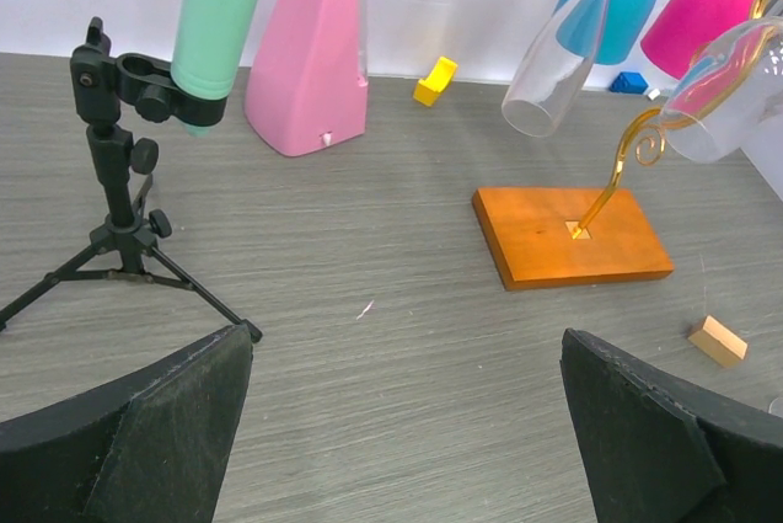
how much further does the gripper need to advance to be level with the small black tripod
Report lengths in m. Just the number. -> 0.169
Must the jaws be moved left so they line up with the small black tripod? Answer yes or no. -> Yes
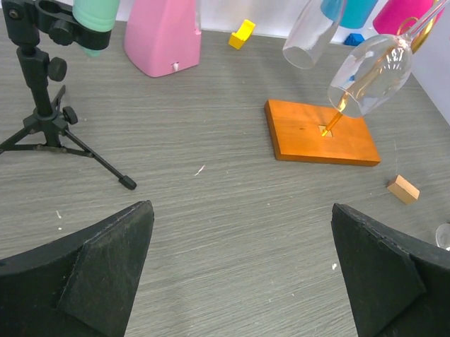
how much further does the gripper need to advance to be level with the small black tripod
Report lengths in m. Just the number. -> 0.162
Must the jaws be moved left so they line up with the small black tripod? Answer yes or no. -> Yes
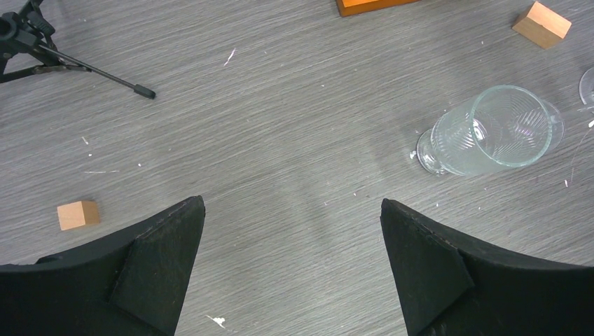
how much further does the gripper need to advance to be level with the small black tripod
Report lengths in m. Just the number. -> 0.199
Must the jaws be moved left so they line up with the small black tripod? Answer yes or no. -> Yes
